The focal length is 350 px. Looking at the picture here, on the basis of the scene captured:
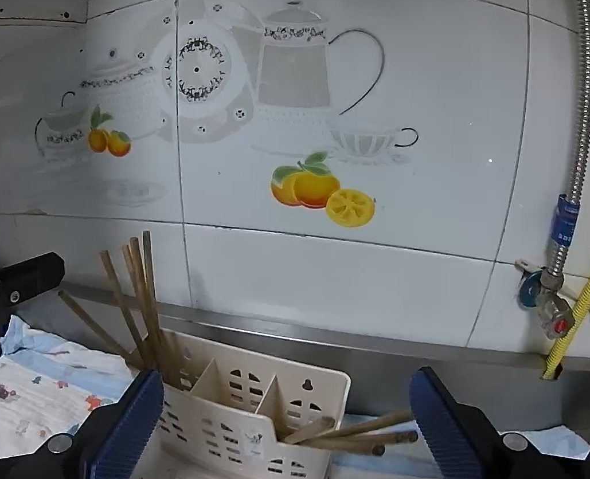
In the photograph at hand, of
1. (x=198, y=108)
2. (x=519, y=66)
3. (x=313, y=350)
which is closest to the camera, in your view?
(x=519, y=66)

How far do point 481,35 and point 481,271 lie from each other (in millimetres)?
230

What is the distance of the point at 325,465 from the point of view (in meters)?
0.27

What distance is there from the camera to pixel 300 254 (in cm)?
36.1

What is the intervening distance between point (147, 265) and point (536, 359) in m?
0.45

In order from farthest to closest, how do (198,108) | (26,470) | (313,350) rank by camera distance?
(313,350) → (198,108) → (26,470)

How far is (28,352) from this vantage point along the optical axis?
17.40 inches

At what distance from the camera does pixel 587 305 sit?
288 millimetres

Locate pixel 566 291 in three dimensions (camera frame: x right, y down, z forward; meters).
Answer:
(0.306, 0.048, 0.307)

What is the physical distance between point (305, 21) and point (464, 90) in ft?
0.50

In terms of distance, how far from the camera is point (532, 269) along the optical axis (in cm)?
30.4

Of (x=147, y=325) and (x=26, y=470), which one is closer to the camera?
(x=26, y=470)

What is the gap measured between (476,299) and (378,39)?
0.27 m

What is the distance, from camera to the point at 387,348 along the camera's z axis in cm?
36.0

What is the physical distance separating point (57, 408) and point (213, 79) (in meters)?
0.45

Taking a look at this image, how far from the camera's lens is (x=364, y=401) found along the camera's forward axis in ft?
1.26

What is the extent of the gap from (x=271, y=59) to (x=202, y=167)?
12.8 centimetres

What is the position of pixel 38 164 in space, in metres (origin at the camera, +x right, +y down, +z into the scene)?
(-0.349, -0.115, 0.384)

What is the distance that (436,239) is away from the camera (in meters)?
0.33

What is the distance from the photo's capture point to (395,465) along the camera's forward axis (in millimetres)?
328

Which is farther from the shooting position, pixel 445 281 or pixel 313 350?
pixel 313 350

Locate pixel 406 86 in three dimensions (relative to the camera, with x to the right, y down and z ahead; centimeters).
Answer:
(9.7, -13.5, 27.8)

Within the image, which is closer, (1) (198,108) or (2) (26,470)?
(2) (26,470)
